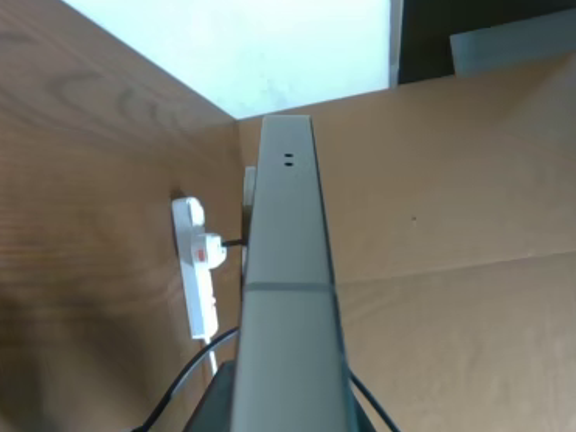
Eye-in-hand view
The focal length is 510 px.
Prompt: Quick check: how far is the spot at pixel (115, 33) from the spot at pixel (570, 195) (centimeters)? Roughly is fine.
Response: Roughly 90 cm.

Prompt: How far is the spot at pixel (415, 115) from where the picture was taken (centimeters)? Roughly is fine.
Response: Roughly 109 cm.

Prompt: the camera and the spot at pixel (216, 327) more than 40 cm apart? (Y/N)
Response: Y.

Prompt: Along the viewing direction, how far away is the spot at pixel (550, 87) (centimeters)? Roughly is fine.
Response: Roughly 103 cm.

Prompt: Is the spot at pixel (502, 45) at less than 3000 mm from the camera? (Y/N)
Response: Y.

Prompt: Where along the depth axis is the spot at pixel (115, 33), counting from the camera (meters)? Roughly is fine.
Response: Roughly 0.65 m.

